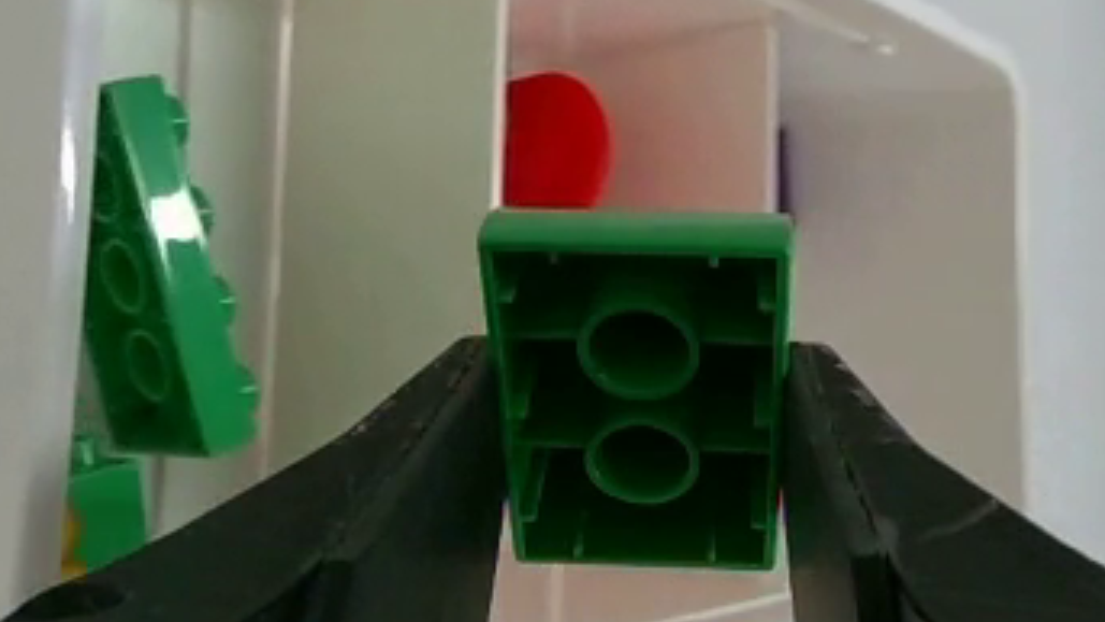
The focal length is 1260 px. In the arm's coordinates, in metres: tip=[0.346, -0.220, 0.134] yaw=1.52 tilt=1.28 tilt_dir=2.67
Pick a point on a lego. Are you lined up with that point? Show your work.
Lego: at (636, 323)
Spot straight below the gripper: (204, 392)
Gap right in the picture ≈ -0.010 m, ignoring height (the point only appears right of the landing spot because of the viewpoint)
Gap up in the picture ≈ 0.003 m
Picture right, in the arm's axes = (cos(yaw), sin(yaw)) = (cos(1.52), sin(1.52)) = (0.051, 0.999)
Picture up, in the arm's axes = (-sin(yaw), cos(yaw)) = (-0.999, 0.051)
Move = gap right × picture right + gap up × picture up = -0.010 × (0.051, 0.999) + 0.003 × (-0.999, 0.051) = (-0.004, -0.010) m
Goal = tip + move = (0.346, -0.220) + (-0.004, -0.010) = (0.342, -0.230) m
Length of the move = √((-0.004)² + (-0.010)²) = 0.011 m
Lined up (within 0.02 m)? 0.011 < 0.02, so yes
